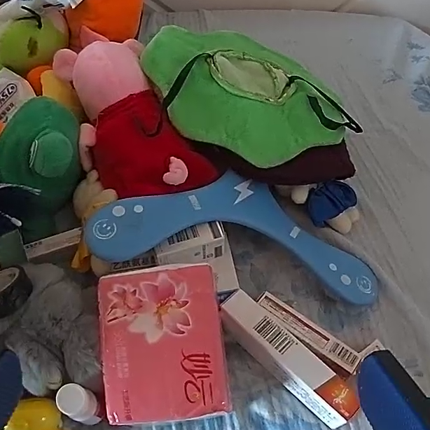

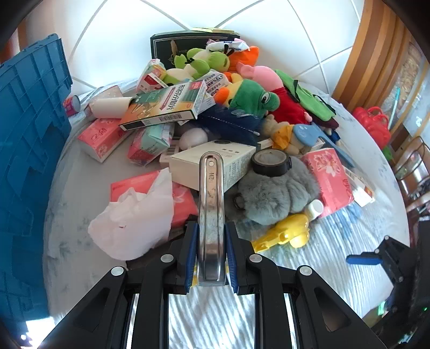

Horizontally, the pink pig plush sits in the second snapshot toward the right.
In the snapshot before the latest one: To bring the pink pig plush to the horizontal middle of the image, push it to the right.
